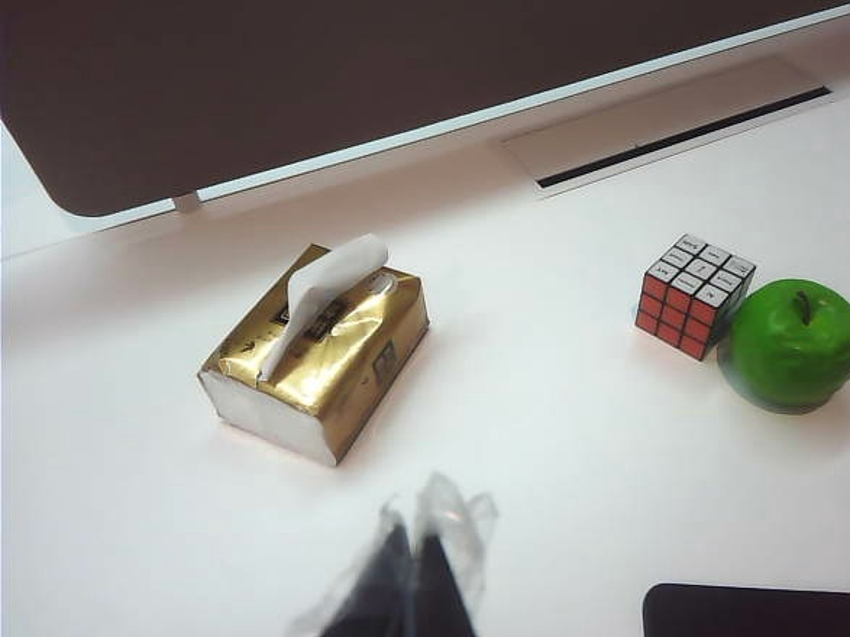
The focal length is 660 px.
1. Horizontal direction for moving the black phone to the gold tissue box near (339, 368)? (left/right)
left
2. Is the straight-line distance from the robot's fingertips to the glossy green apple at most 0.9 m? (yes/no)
yes
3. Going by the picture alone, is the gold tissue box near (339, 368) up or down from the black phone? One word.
up
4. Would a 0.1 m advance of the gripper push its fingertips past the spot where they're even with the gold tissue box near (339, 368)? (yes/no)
no
